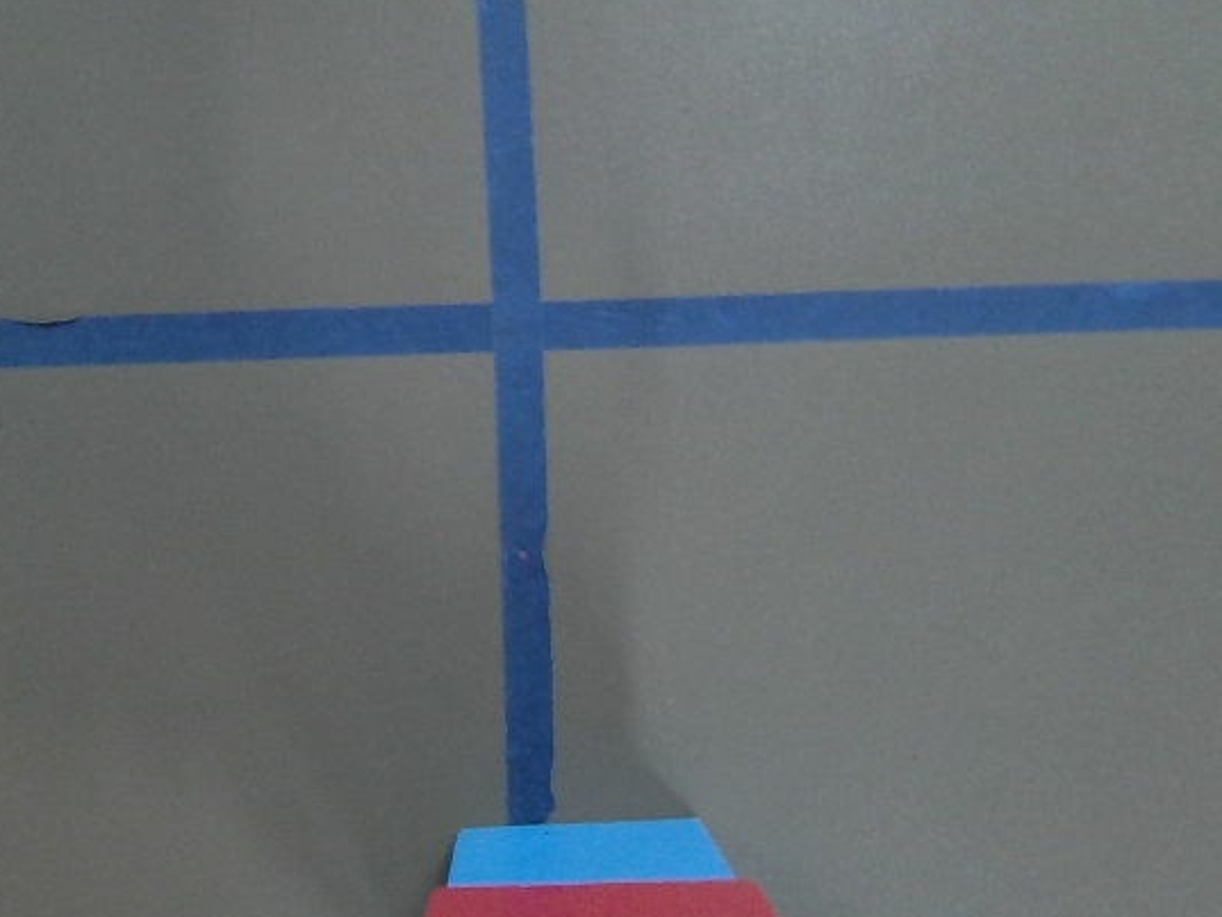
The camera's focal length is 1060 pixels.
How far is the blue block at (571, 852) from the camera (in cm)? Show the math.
Physical span ≈ 5.0 cm
Edge pixels: (453, 856), (719, 849)
Span in the image = √((719 − 453)² + (856 − 849)²) = 266 px
Depth = focal length × physical span ÷ span in the image = 1060 × 5.0 ÷ 266 = 19.9 cm
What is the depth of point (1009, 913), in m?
0.219
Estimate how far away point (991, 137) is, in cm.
21.7
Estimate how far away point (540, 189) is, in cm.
21.7
